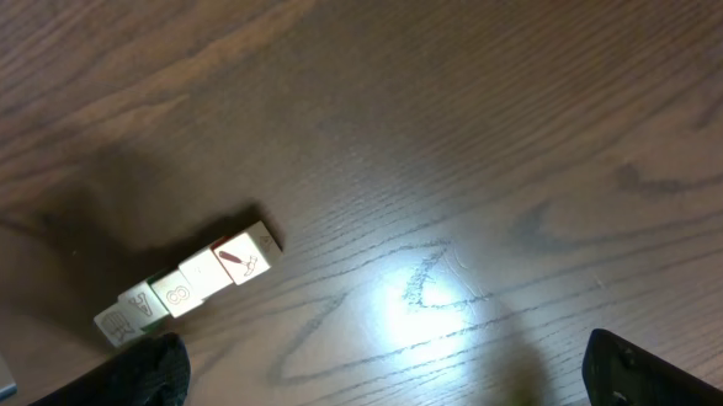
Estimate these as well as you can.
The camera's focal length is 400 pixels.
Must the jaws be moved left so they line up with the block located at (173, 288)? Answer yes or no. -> Yes.
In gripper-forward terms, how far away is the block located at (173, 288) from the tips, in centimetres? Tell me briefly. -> 16.8 cm from the fingertips.
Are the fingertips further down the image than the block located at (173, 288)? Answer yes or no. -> Yes.
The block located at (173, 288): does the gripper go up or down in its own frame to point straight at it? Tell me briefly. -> Move the gripper down.
